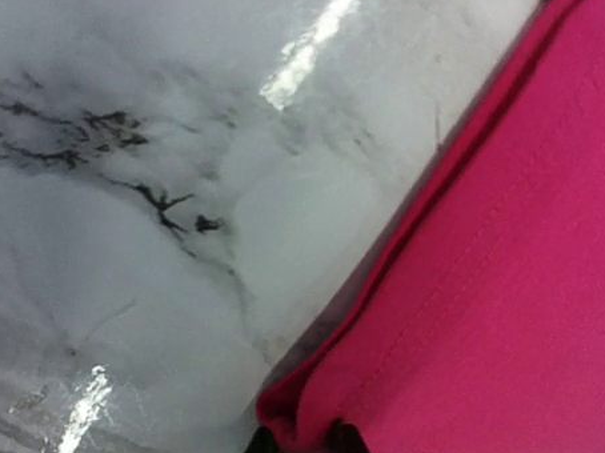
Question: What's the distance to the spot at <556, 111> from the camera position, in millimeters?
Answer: Estimated at 82 mm.

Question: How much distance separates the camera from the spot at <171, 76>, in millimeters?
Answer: It's 63 mm away.

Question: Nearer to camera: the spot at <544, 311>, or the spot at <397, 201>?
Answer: The spot at <397, 201> is closest.

